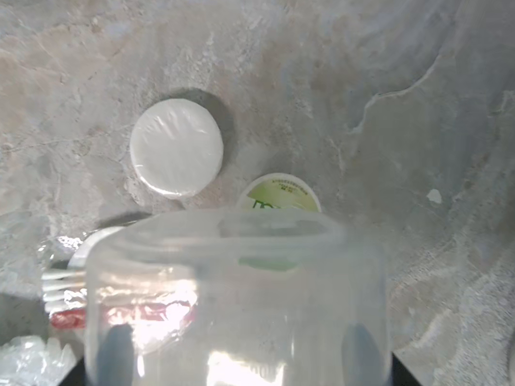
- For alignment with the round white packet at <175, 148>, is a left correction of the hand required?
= Yes.
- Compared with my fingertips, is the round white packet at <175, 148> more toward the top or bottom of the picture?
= Top.
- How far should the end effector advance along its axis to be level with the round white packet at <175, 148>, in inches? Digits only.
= 3.5
